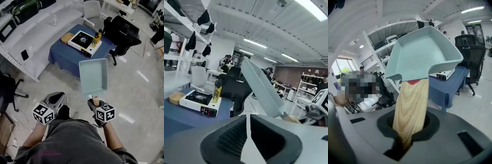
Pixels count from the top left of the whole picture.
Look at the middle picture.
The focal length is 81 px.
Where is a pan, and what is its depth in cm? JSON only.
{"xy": [261, 87], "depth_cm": 20.3}
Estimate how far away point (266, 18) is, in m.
2.307
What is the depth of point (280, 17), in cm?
202.1
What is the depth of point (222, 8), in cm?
220.8
